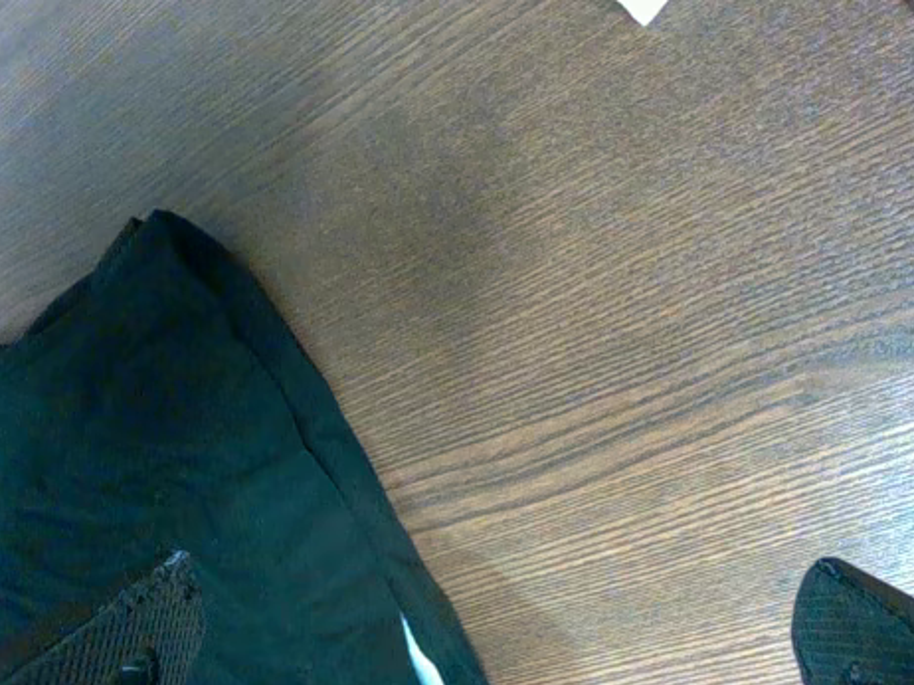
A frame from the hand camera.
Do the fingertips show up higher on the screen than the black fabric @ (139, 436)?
No.
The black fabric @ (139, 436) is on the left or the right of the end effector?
Left.
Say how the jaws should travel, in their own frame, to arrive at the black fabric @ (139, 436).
6.9 inches left, 3.7 inches down, 7.6 inches forward.
